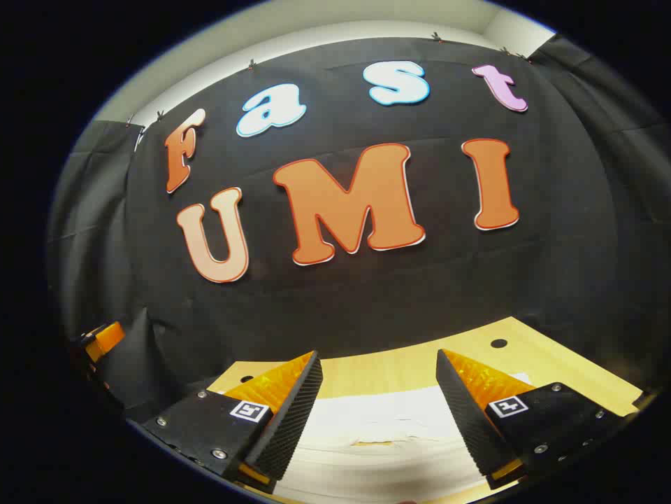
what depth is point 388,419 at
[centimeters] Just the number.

33.7

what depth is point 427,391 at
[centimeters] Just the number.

39.7

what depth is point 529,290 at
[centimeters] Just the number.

58.0

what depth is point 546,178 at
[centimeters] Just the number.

48.1

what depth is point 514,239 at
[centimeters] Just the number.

54.0

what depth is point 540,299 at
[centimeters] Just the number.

58.0

